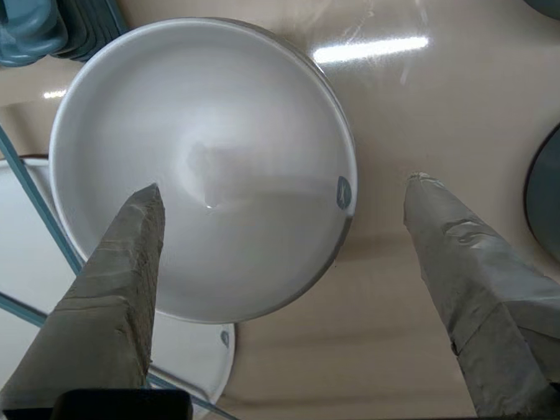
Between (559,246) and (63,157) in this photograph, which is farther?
(559,246)

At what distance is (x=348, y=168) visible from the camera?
157 millimetres

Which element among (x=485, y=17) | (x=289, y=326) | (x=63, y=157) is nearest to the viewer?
(x=63, y=157)

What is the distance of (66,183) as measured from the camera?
0.146 meters

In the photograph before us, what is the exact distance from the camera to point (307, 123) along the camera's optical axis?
16.0cm

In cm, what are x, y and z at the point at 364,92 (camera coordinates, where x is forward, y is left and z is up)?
(24.9, -5.2, 7.2)

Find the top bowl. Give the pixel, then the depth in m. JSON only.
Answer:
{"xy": [206, 142], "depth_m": 0.184}

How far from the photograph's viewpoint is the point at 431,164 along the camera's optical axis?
0.871 ft

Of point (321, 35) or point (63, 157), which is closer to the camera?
point (63, 157)

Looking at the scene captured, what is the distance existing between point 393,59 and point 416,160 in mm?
65

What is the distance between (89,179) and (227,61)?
71 mm

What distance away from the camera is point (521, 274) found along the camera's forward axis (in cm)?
8.3

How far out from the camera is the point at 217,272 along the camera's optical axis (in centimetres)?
18.3

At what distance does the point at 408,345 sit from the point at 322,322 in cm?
6.9

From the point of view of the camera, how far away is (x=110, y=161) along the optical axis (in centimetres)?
16.1

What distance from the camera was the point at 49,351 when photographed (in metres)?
0.067

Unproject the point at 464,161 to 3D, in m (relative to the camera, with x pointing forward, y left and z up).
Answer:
(0.266, -0.119, 0.031)

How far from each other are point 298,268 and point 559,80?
20.7cm
